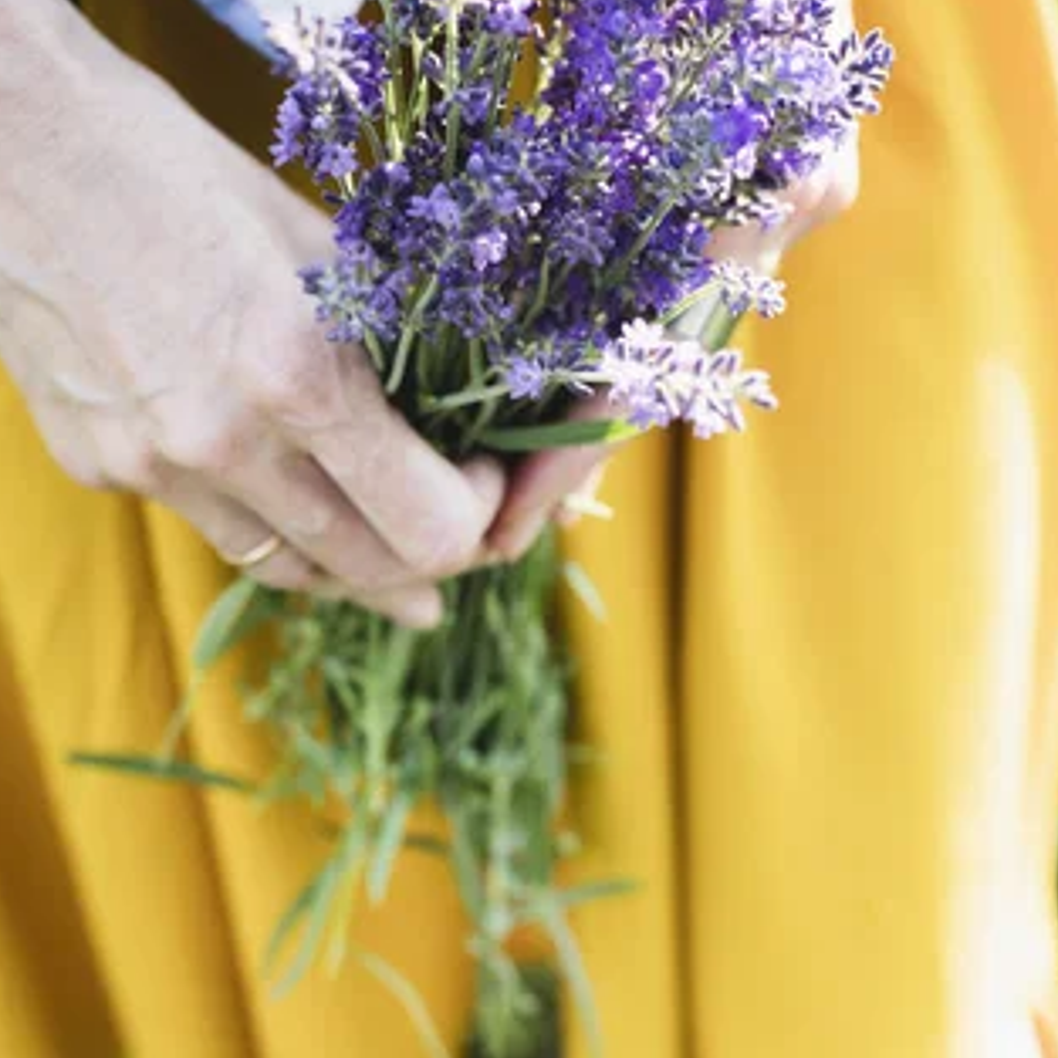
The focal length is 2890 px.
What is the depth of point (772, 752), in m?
1.057
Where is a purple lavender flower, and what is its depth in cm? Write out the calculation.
Location: (677, 383)
Endpoints: (599, 363), (772, 403)
Apparent size = sqrt((772 - 599)**2 + (403 - 363)**2) = 178 px
Real size ~ 4.5 cm
Distance from the camera = focal length * real size / apparent size = 2890 * 4.5 / 178 = 73.1 cm
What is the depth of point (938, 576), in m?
1.009
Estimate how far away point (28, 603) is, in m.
1.053
